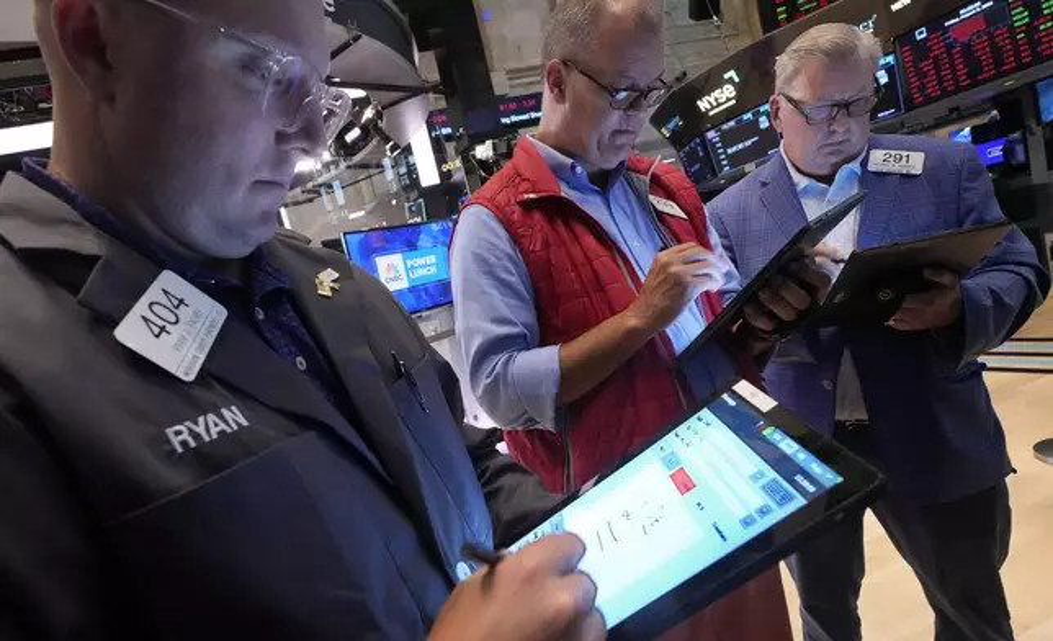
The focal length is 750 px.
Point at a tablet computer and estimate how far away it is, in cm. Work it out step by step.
Position in the image: (903, 272)
Edges: (815, 316), (1011, 223)
Span in the image = √((1011 − 815)² + (316 − 223)²) = 217 px
Actual span ≈ 25.5 cm
Depth = focal length × actual span ÷ span in the image = 750 × 25.5 ÷ 217 = 88.1 cm
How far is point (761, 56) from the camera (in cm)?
347.9
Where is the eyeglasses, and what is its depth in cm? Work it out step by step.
Position in the image: (627, 94)
Edges: (563, 62), (664, 98)
Span in the image = √((664 − 563)² + (98 − 62)²) = 107 px
Actual span ≈ 13.7 cm
Depth = focal length × actual span ÷ span in the image = 750 × 13.7 ÷ 107 = 96.0 cm
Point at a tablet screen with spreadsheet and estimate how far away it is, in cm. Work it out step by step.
Position in the image: (707, 509)
Edges: (510, 548), (831, 443)
Span in the image = √((831 − 510)² + (548 − 443)²) = 338 px
Actual span ≈ 26.8 cm
Depth = focal length × actual span ÷ span in the image = 750 × 26.8 ÷ 338 = 59.5 cm
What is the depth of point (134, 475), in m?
0.489
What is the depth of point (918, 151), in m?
1.087
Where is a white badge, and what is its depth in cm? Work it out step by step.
Position in the image: (172, 326)
Edges: (121, 321), (218, 332)
Span in the image = √((218 − 121)² + (332 − 321)²) = 98 px
Actual span ≈ 7.1 cm
Depth = focal length × actual span ÷ span in the image = 750 × 7.1 ÷ 98 = 54.3 cm
